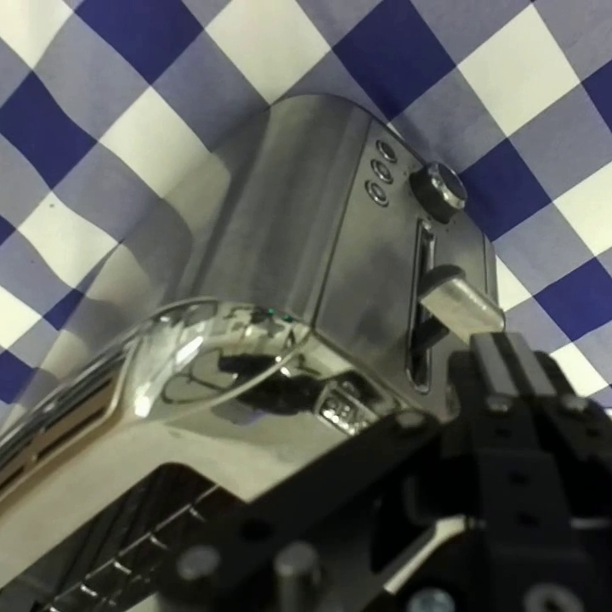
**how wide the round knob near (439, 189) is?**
My estimate is 0.024 m.

